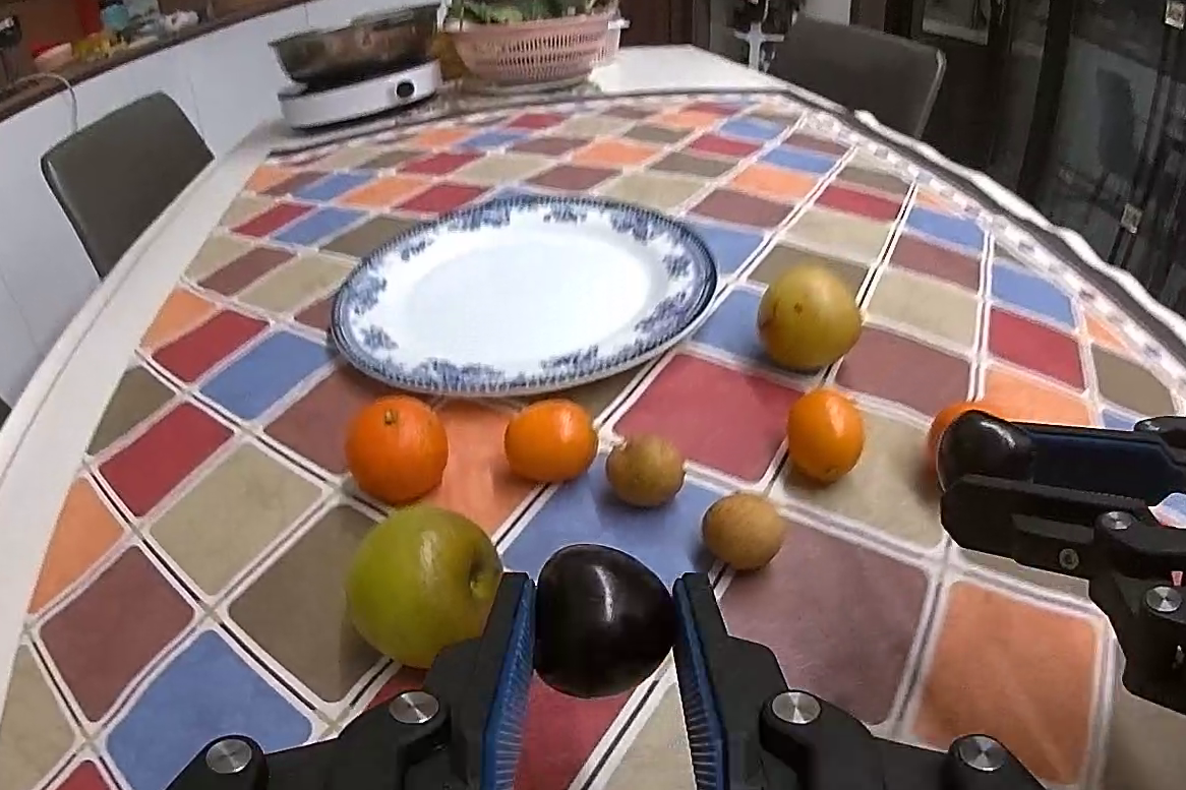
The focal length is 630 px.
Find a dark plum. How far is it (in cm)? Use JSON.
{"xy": [607, 620], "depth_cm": 10.8}
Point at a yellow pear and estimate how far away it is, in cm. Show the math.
Pixel: (807, 318)
Opposite edges: (771, 283), (843, 355)
Size in pixels = √((843 - 771)² + (355 - 283)²) = 102 px
Actual size ≈ 4.6 cm
Depth = focal length · actual size / size in pixels = 630 · 4.6 / 102 = 28.4 cm
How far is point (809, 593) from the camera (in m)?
0.199
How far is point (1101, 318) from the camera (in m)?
0.331
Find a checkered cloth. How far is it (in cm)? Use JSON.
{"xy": [812, 615], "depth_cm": 19.3}
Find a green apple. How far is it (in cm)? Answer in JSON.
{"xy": [422, 597], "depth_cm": 16.1}
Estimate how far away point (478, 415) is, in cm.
27.4
